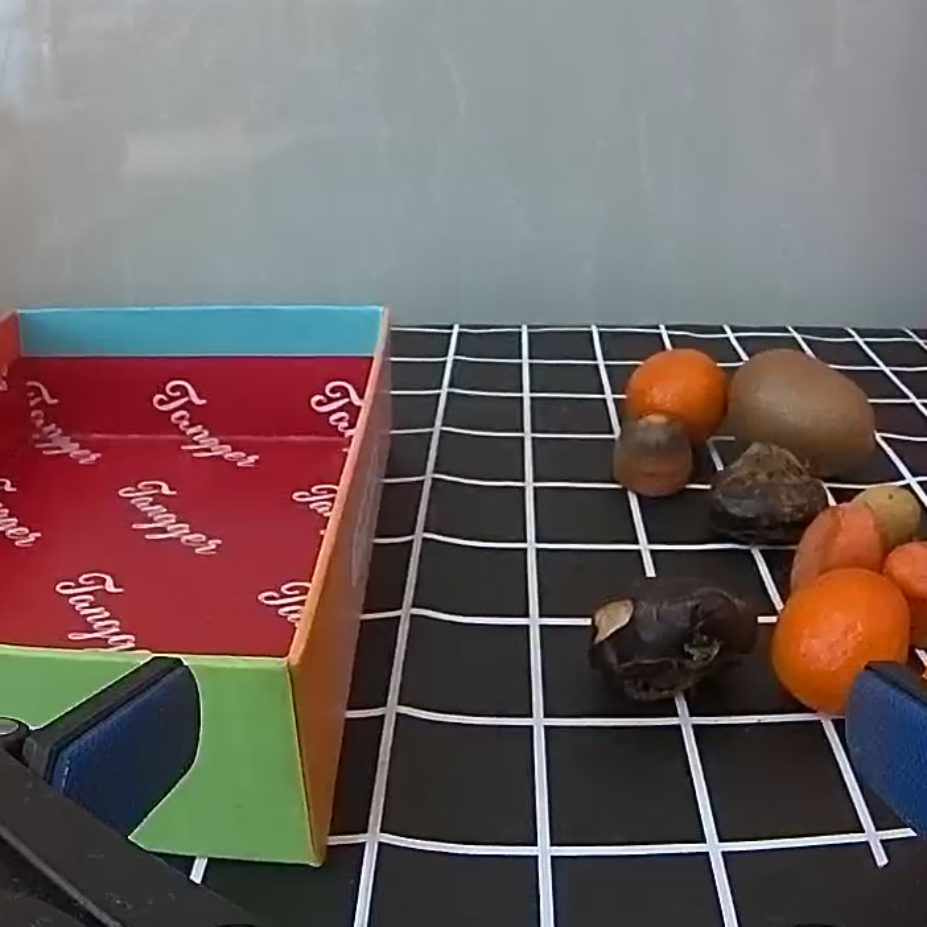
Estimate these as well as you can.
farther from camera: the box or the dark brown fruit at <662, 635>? The box.
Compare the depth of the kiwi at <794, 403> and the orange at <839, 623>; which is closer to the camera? The orange.
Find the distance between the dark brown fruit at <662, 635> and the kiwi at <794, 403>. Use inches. About 6 inches.
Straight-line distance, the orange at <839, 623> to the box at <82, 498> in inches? About 11 inches.
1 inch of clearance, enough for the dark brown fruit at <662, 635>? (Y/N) N.
